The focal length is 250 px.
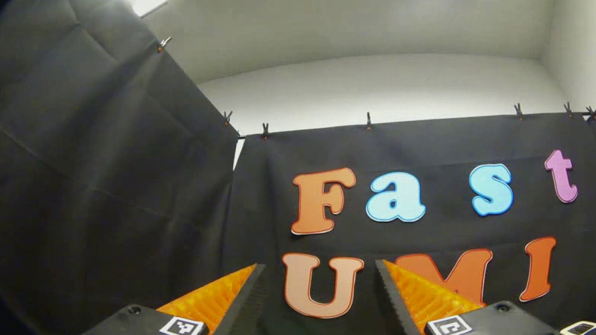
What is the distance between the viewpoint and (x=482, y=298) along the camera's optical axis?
433 millimetres

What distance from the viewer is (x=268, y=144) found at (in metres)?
1.045

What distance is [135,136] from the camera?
59.7cm

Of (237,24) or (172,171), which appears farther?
(237,24)

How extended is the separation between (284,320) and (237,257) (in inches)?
12.41

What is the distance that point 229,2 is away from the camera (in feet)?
5.383

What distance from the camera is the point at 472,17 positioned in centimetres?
131.0

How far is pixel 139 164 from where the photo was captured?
609 millimetres

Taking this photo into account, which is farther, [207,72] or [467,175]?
[207,72]

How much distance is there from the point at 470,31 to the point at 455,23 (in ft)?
0.627

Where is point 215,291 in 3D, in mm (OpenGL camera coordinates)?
(-46, -76, -108)

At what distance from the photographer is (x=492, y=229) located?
51.6 centimetres

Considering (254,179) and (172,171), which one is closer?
(172,171)

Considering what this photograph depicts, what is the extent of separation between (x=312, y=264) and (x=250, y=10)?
227.8 centimetres

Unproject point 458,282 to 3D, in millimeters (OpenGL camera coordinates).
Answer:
(448, -387, -496)

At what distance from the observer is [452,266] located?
1.737 feet

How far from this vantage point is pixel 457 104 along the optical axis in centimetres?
144.1

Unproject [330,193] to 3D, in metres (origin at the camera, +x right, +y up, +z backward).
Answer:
(0.111, -0.103, -0.804)

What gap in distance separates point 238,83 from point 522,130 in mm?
2572

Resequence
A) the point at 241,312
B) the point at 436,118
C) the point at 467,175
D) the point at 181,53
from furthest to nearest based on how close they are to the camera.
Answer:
the point at 181,53 > the point at 436,118 > the point at 467,175 > the point at 241,312

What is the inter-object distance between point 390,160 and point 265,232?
534 mm

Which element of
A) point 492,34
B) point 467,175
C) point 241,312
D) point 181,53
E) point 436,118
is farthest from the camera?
point 181,53

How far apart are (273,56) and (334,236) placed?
7.193 feet
